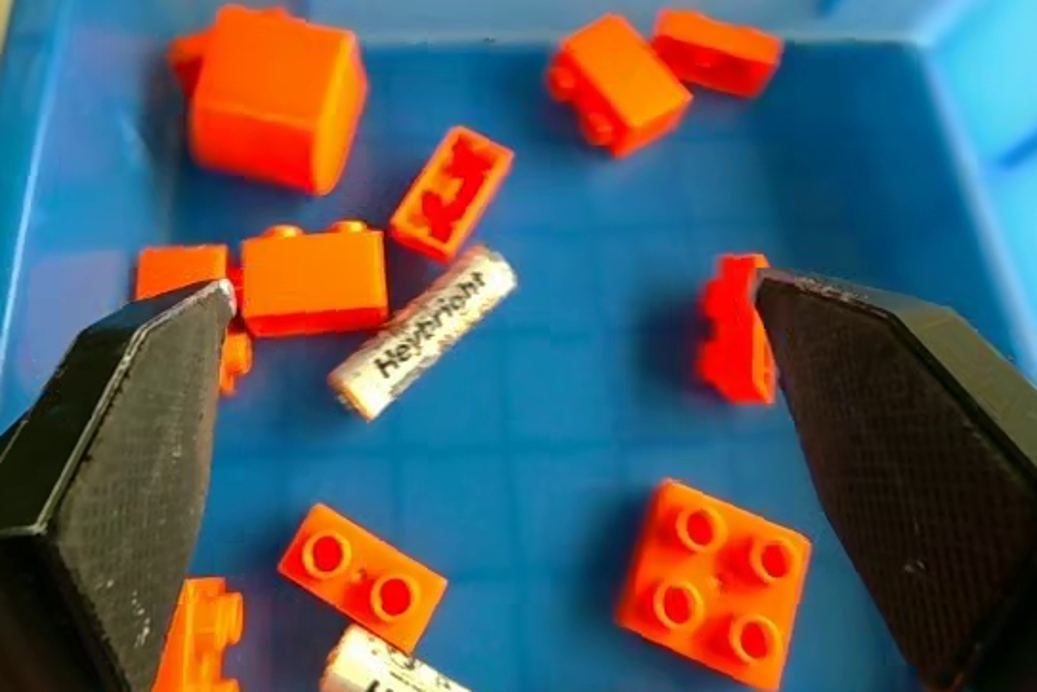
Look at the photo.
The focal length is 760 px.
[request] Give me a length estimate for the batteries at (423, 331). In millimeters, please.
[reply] 48 mm
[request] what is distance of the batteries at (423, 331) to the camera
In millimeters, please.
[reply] 164 mm
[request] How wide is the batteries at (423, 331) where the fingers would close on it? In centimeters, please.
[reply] 1.3 cm
